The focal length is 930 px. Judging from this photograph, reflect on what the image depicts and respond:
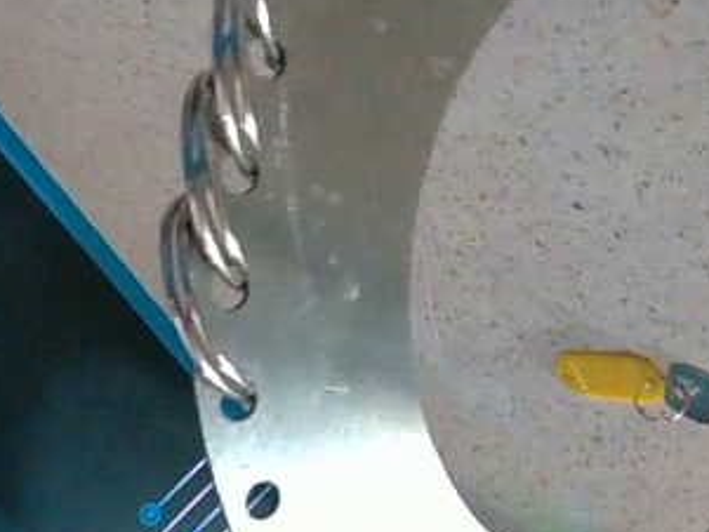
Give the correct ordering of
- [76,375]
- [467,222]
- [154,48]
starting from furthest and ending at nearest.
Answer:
1. [76,375]
2. [154,48]
3. [467,222]

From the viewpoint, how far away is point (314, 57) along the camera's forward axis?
9.2cm

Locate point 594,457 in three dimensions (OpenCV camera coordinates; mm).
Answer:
(103, 84, 406)

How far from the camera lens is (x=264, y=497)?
9.3 cm

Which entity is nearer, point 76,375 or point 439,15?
point 439,15

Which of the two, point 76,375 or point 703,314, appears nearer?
point 703,314

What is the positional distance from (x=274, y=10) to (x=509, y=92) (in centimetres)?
22.8

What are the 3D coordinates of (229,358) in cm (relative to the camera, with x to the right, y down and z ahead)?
(-1.2, 0.9, 9.0)

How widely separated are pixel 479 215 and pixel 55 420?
427 millimetres

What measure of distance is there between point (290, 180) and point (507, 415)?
354mm

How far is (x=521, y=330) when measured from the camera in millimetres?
383

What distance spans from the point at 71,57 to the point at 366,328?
0.43 metres

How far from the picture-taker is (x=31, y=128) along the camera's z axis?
58.4 centimetres

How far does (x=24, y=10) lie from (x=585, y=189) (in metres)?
0.32

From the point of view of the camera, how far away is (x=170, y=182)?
0.51m

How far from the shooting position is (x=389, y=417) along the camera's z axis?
10.2cm

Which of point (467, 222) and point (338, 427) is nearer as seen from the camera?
point (338, 427)

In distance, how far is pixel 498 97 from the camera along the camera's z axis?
313mm

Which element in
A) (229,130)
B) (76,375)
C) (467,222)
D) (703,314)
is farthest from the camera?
(76,375)

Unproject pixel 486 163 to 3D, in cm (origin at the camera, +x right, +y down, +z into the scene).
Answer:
(4.5, -3.5, 33.6)

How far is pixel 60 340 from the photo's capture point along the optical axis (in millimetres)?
674

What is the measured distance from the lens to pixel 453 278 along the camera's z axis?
1.281ft
